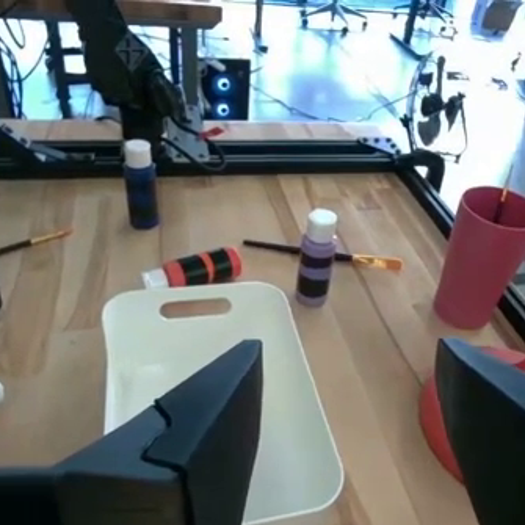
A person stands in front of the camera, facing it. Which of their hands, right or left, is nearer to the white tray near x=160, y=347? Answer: Right
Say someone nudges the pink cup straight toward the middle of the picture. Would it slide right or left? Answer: Left
